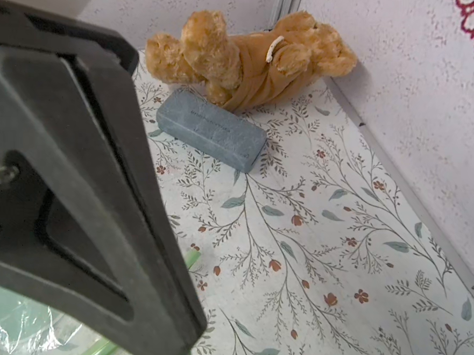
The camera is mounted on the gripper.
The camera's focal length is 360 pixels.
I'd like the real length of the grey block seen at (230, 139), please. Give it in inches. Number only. 6.4
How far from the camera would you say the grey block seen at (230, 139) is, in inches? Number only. 20.7
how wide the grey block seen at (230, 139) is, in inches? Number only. 2.7
